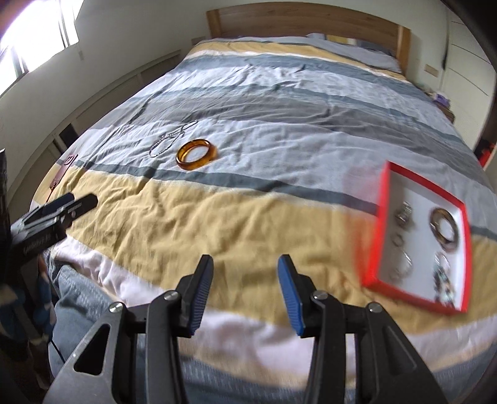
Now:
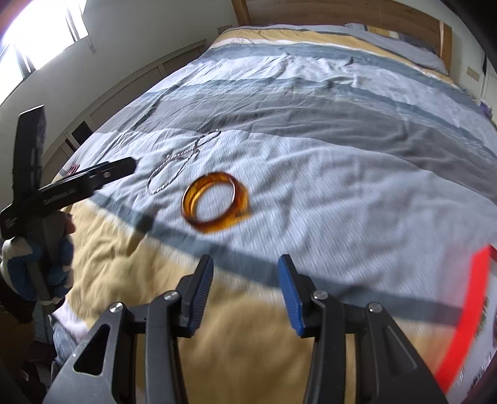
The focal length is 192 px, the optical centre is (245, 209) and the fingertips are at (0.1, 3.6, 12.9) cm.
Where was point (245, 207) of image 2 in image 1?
[215, 155]
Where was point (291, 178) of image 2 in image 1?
[242, 140]
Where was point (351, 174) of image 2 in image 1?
[279, 135]
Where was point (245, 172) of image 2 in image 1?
[215, 138]
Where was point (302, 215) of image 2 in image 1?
[247, 155]
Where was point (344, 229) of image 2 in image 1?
[272, 159]
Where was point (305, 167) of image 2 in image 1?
[250, 134]
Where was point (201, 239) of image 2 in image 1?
[189, 172]
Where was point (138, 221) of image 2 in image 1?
[145, 171]
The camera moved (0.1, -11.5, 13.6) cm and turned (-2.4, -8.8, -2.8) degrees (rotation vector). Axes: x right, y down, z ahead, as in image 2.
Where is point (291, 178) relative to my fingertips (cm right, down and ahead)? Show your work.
Match in image 1: (242, 140)
Lens distortion: too large to triangulate
Estimated depth: about 21.5 cm
Right of the camera = (x - centre x) * depth / focal length = (291 - 245) * 21.5 / 192 = 5.2 cm
Down from the camera = (y - centre y) * depth / focal length = (178 - 209) * 21.5 / 192 = -3.5 cm
From the fingertips = (right, down, depth) - fingertips = (5.2, -3.5, 21.5) - (0.1, 3.6, 12.9) = (5.1, -7.1, 8.6) cm
Between the fingers? no
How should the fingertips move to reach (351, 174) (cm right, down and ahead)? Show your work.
Match in image 1: (279, 135)
Lens distortion: too large to triangulate
Estimated depth: about 20.2 cm
Right of the camera: about 12.7 cm
Down from the camera: about -4.2 cm
From the fingertips = (right, down, depth) - fingertips = (12.7, -4.2, 20.2) - (0.1, 3.6, 12.9) = (12.6, -7.8, 7.3) cm
Between the fingers? no
